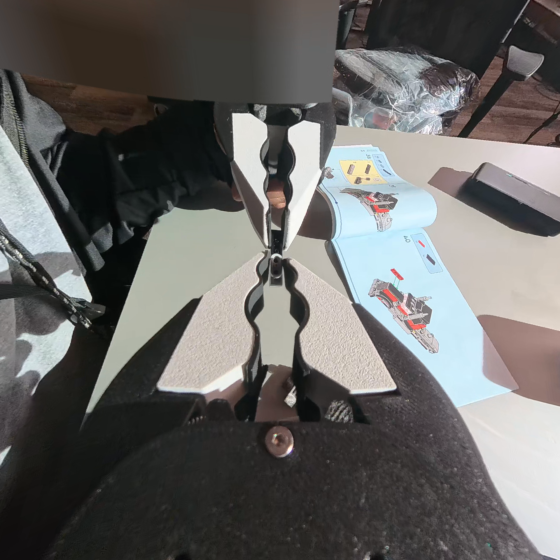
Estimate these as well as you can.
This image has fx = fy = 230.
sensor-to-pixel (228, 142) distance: 6.4 inches
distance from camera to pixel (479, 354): 9.3 inches
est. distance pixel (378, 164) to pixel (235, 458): 16.2 inches
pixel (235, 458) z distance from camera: 1.9 inches
